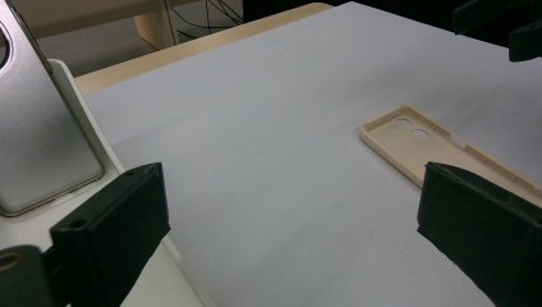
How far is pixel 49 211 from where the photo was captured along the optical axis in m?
0.230

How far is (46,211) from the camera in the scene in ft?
0.756

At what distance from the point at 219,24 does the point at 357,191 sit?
2.216m

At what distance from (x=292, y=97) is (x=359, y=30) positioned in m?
0.263

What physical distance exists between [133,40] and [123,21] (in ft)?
1.342

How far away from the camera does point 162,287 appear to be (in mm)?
189

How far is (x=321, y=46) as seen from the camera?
46.0cm

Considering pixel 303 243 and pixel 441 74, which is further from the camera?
pixel 441 74

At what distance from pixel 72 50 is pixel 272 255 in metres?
2.388

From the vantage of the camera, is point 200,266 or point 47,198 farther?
point 47,198

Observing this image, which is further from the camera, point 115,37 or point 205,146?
point 115,37

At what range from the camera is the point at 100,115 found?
0.321 m

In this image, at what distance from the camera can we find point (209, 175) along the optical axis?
25.9 centimetres

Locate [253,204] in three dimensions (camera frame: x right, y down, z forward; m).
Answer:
(-0.015, 0.043, 0.238)

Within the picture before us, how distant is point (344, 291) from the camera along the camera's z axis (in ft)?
0.620

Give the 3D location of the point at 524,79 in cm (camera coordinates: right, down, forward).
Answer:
(35.6, -10.4, 38.6)

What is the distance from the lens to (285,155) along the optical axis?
28.0 centimetres

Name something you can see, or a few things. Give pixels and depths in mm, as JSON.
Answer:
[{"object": "silver phone", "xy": [38, 134], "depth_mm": 223}, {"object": "case", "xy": [409, 137], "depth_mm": 302}]
